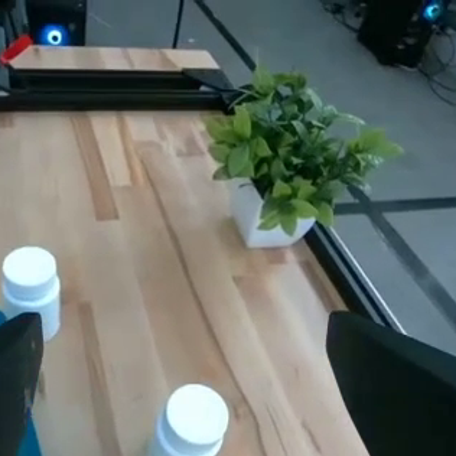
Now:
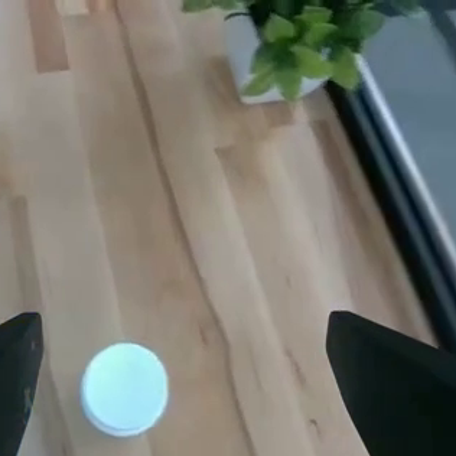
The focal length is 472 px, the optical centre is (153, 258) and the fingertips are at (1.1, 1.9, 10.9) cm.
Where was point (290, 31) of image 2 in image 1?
[288, 190]
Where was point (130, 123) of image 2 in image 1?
[167, 256]
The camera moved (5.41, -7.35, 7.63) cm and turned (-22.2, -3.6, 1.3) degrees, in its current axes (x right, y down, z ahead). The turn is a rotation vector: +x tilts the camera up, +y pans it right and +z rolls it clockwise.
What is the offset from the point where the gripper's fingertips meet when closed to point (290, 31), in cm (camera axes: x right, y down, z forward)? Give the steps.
Same point in image 1: (288, 190)
Lens distortion: small
With the camera's turn undone = (288, 190) rotated by (22.2, 3.6, -1.3) degrees = (340, -27)
Disparity in y = -27 - 31 = -58 px
Pixels from centre = -27 - 258 = -285 px
Depth = (focal length * move down - pixels from centre * move ahead) / disparity = (472 * (-7.35) - (-285) * 7.63) / (-58) = (-3469.2 - (-2174.55)) / (-58) = -1294.65 / (-58) = 22.3 cm
Right of the camera ≈ 6.6 cm
Down from the camera ≈ -10.9 cm
Offset = (right, down, depth) - fingertips = (6.6, -10.9, 22.3) - (1.1, 1.9, 10.9) = (5.5, -12.8, 11.4) cm
Between the fingers? no
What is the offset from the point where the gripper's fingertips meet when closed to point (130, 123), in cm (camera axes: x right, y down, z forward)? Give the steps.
Same point in image 1: (167, 256)
Lens distortion: small
With the camera's turn undone = (167, 256) rotated by (22.2, 3.6, -1.3) degrees = (197, 62)
Disparity in x = 197 - 130 = 67 px
Pixels from centre = 197 - 153 = 44 px
Depth = (focal length * move right - pixels from centre * move ahead) / disparity = (472 * 5.41 - 44 * 7.63) / 67 = (2553.52 - 335.72) / 67 = 2217.8 / 67 = 33.1 cm
Right of the camera = (x - centre x) * depth / focal length = (130 - 153) * 33.1 / 472 = -1.6 cm
Down from the camera = (y - centre y) * depth / focal length = (123 - 258) * 33.1 / 472 = -9.5 cm
Offset = (right, down, depth) - fingertips = (-1.6, -9.5, 33.1) - (1.1, 1.9, 10.9) = (-2.7, -11.4, 22.2) cm
Between the fingers? no
